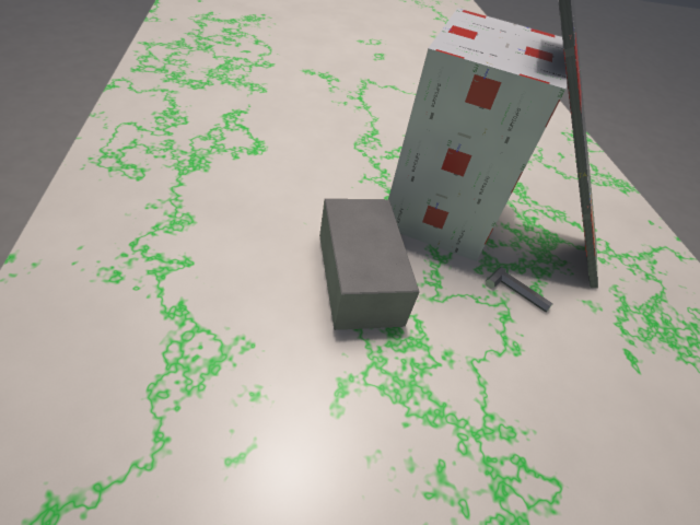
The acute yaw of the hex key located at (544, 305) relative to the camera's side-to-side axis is 43 deg.
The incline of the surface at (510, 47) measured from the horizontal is 0 deg.
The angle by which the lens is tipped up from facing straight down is 44 deg.
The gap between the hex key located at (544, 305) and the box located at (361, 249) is 3.1in.
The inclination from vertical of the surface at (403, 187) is 0 deg.
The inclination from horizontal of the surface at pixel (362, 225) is 0 deg.
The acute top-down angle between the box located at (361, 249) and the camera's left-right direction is 81 deg.
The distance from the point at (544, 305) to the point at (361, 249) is 6.3in.
